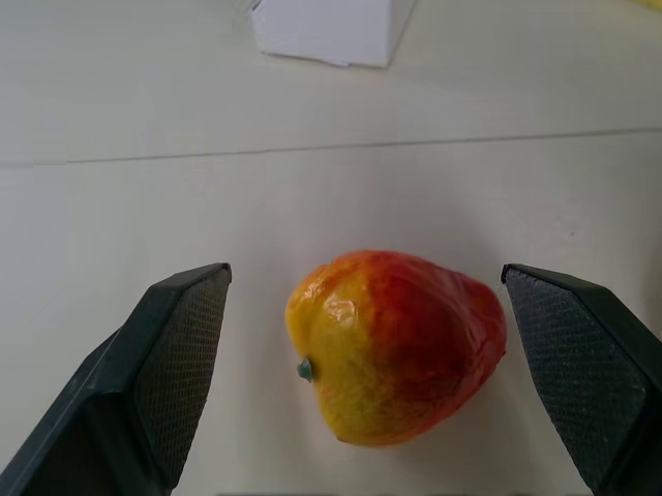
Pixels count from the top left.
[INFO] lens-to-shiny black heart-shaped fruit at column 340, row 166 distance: shiny black heart-shaped fruit not found
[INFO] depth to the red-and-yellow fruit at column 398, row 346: 9.9 cm
